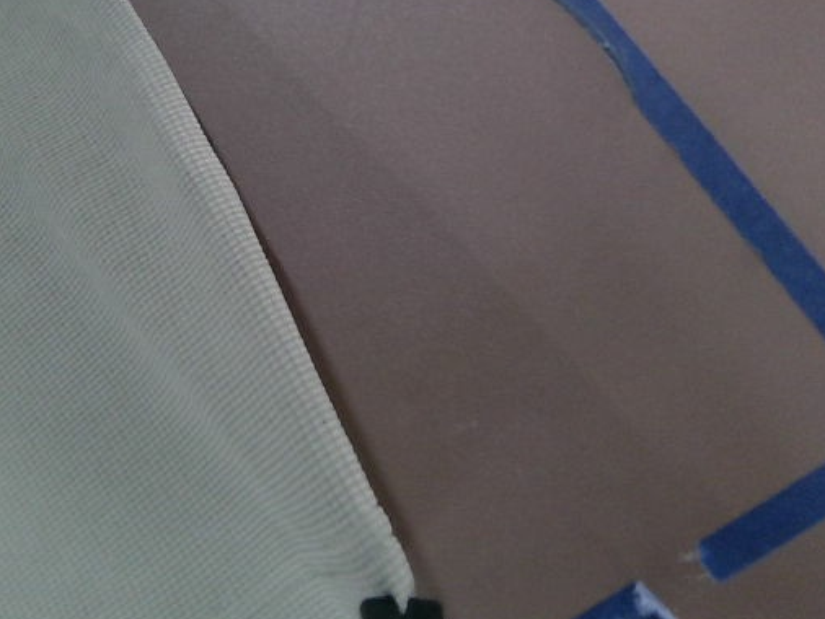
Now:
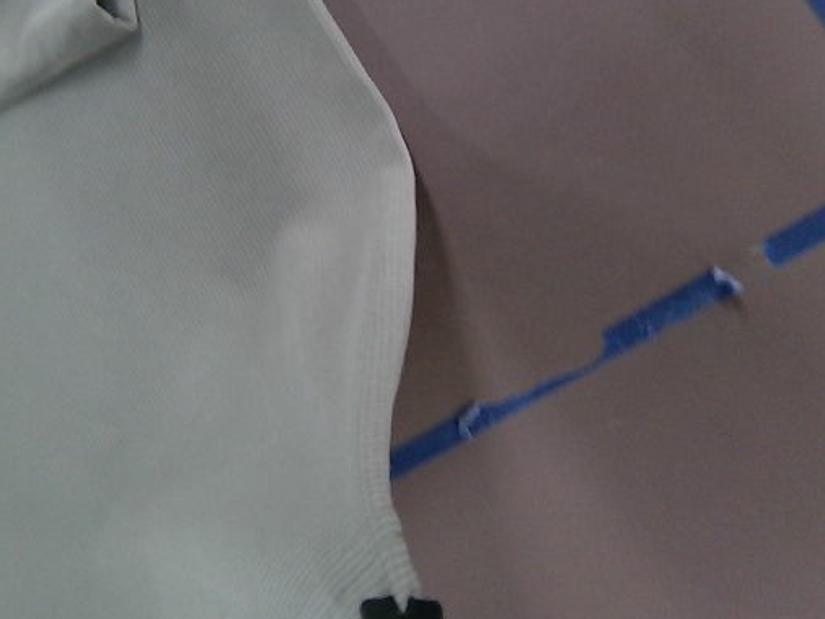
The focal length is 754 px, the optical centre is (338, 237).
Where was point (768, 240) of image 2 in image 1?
[704, 542]
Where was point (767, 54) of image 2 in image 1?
[683, 285]
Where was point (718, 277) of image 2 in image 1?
[642, 601]
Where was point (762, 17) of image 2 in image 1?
[672, 236]
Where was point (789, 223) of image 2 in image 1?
[731, 519]
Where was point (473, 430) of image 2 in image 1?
out of view
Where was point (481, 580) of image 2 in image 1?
out of view
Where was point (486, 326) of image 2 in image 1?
out of view
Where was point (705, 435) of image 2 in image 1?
out of view
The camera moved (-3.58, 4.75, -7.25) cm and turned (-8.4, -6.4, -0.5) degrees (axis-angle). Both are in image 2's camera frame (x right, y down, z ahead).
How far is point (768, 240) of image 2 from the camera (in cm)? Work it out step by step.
Match in image 1: (704, 542)
Lens distortion: small
Corrected for the turn = (704, 542) rotated by (8.4, 6.4, 0.5) degrees = (791, 438)
Disparity in y = 438 − 240 = 198 px
Pixels from centre = 438 − 237 = 201 px
Depth = (focal length × move down − pixels from centre × move ahead) ÷ disparity = (754 × 4.75 − 201 × (-7.25)) ÷ 198 = (3581.5 − (-1457.25)) ÷ 198 = 5038.75 ÷ 198 = 25.4 cm
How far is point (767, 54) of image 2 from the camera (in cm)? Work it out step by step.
Match in image 1: (683, 285)
Lens distortion: small
Corrected for the turn = (683, 285) rotated by (8.4, 6.4, 0.5) degrees = (791, 177)
Disparity in y = 177 − 54 = 123 px
Pixels from centre = 177 − 237 = -60 px
Depth = (focal length × move down − pixels from centre × move ahead) ÷ disparity = (754 × 4.75 − (-60) × (-7.25)) ÷ 123 = (3581.5 − 435) ÷ 123 = 3146.5 ÷ 123 = 25.6 cm
